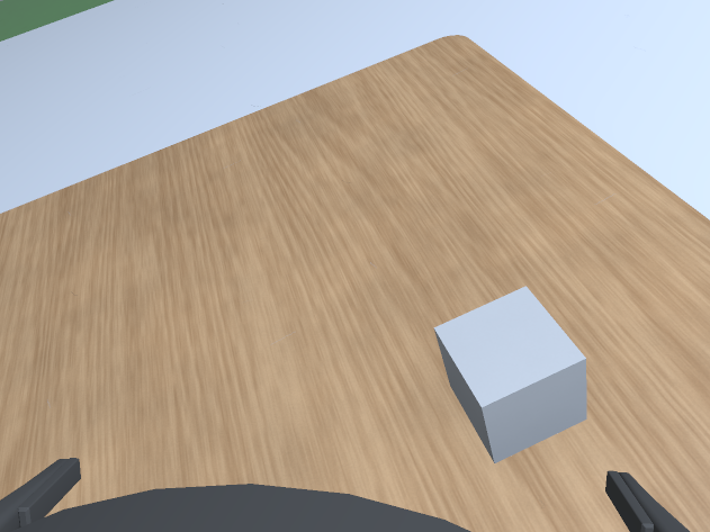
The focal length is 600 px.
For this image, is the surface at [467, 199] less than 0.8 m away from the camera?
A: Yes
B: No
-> A
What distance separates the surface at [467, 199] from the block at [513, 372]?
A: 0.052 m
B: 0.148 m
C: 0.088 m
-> B
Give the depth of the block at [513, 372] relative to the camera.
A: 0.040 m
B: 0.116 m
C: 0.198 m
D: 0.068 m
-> C
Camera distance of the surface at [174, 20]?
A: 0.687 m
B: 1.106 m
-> A
